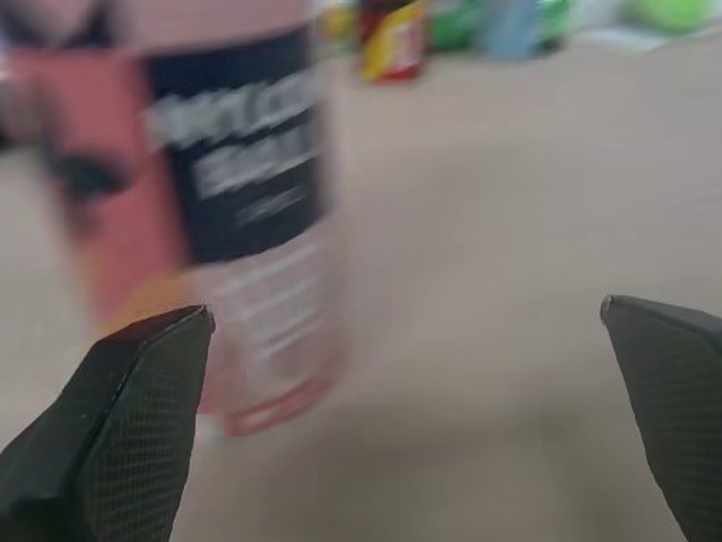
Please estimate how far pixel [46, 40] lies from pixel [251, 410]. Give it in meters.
Estimated: 0.088 meters.
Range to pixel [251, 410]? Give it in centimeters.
About 13.7 centimeters from the camera.
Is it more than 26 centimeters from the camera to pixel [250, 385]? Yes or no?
No.
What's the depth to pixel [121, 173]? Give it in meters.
I'd say 0.102 meters.
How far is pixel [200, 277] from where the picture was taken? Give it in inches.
Pixel [200, 277] sits about 4.5 inches away.
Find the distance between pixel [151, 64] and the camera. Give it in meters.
Around 0.095 meters.
